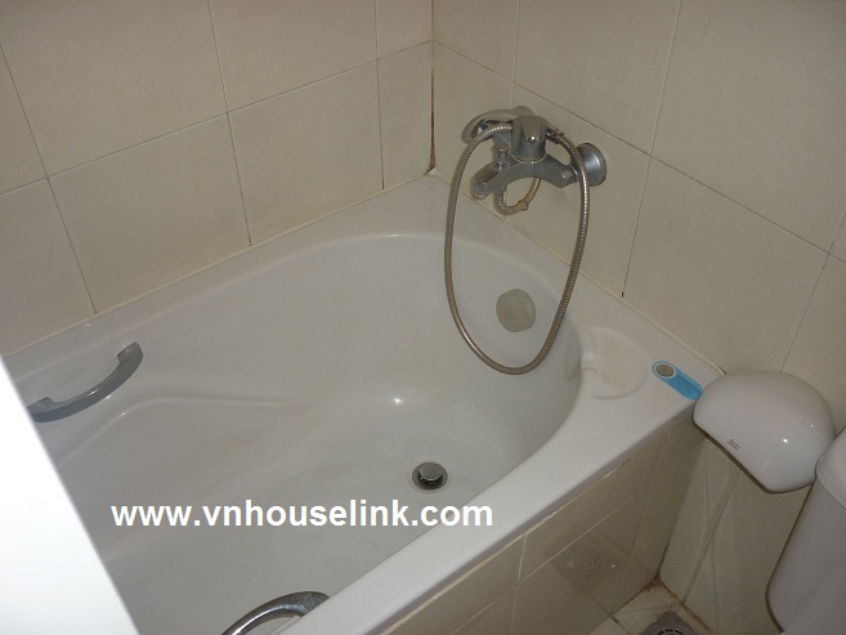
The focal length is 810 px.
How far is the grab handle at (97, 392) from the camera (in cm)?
132.9
